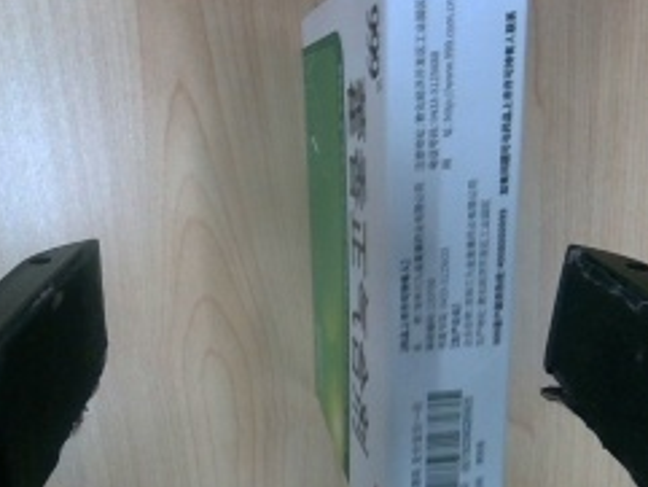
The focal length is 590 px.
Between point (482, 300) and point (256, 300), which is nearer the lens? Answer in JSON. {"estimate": "point (482, 300)"}
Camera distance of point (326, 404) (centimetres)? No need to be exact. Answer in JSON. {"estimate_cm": 21}
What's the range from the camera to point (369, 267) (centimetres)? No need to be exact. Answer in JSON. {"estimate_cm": 14}
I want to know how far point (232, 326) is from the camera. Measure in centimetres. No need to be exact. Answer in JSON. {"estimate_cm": 22}
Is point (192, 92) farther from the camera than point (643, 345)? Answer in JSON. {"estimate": true}
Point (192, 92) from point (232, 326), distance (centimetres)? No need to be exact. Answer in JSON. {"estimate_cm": 9}
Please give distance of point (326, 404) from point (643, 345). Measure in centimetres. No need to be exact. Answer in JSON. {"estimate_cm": 14}
